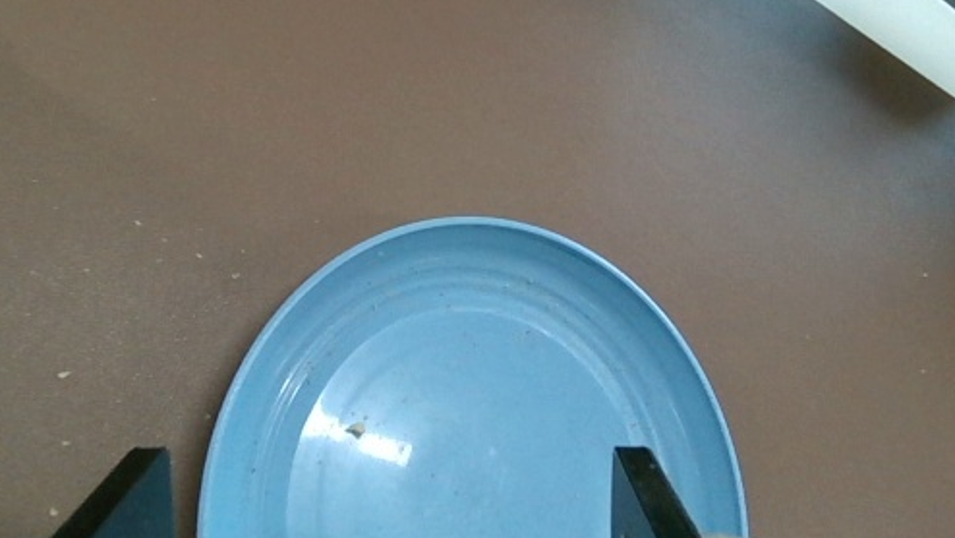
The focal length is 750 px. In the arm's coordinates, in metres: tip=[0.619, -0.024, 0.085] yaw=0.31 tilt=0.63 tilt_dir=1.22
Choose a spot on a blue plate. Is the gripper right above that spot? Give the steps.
Blue plate: pixel (428, 413)
Spot straight below the gripper: (299, 473)
Error right in the picture ≈ 0.046 m
Error up in the picture ≈ 0.020 m
Picture right, in the arm's axes = (cos(yaw), sin(yaw)) = (cos(0.31), sin(0.31)) = (0.952, 0.305)
Picture up, in the arm's axes = (-sin(yaw), cos(yaw)) = (-0.305, 0.952)
Move = error right × picture right + error up × picture up = 0.046 × (0.952, 0.305) + 0.020 × (-0.305, 0.952) = (0.038, 0.033) m
Goal = tip + move = (0.619, -0.024) + (0.038, 0.033) = (0.657, 0.009) m
Distance to move = √(0.038² + 0.033²) = 0.050 m
Lined up (within 0.02 m)? 0.050 ≥ 0.02, so no
